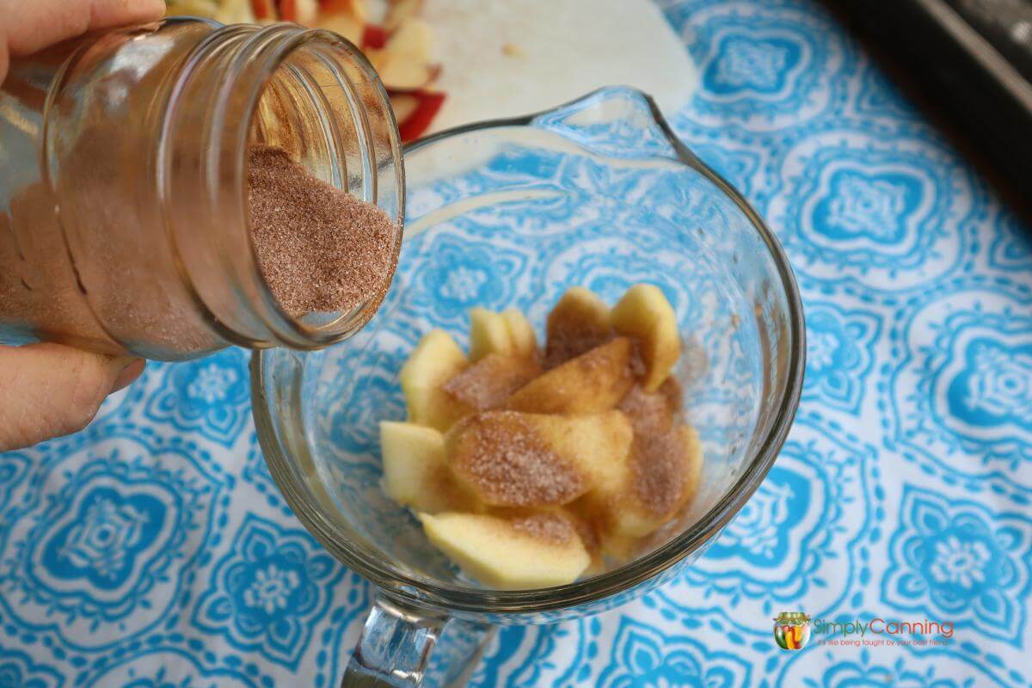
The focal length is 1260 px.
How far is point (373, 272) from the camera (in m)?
0.323
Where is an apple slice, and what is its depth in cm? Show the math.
Location: (536, 456)
Edge pixels: (449, 462), (629, 450)
Apparent size = √((629 − 449)² + (462 − 450)²) = 180 px
Physical size ≈ 5.2 cm
Distance from the camera = focal length × physical size / apparent size = 1260 × 5.2 / 180 = 36.4 cm
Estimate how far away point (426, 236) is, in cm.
43.9
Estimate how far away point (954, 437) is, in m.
0.429
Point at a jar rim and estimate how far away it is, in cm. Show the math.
Location: (232, 165)
Edge pixels: (275, 26), (285, 345)
Apparent size = √((285 − 275)² + (345 − 26)²) = 319 px
Physical size ≈ 7.2 cm
Distance from the camera = focal length × physical size / apparent size = 1260 × 7.2 / 319 = 28.4 cm
